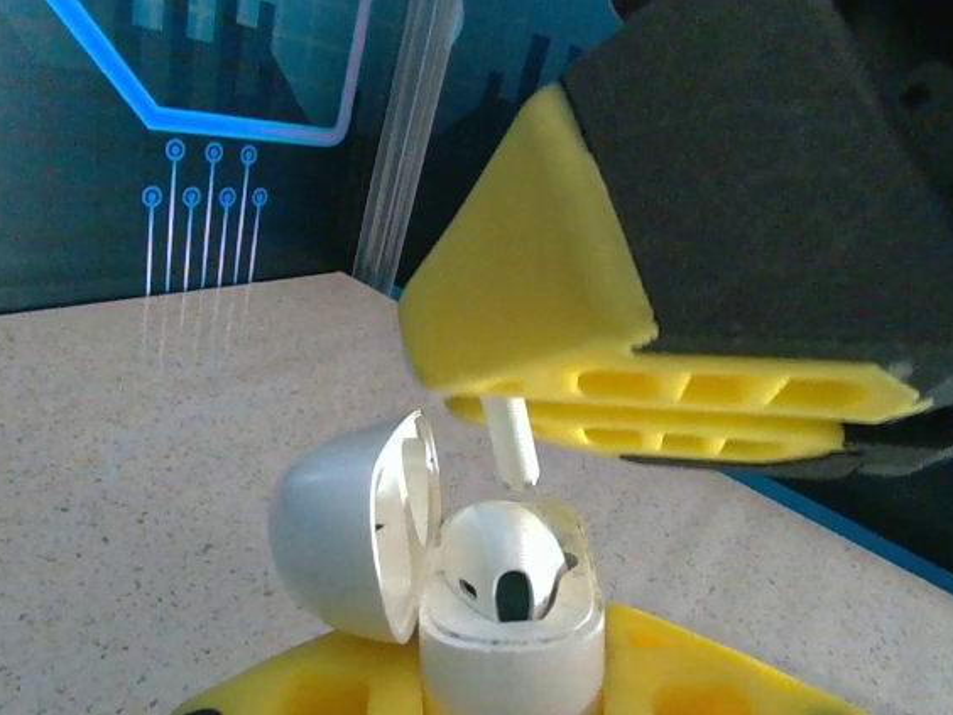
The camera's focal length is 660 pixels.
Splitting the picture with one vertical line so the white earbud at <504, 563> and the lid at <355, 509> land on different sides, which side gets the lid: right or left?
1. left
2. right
1.
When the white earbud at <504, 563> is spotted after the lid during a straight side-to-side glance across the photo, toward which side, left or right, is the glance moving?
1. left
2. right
2.
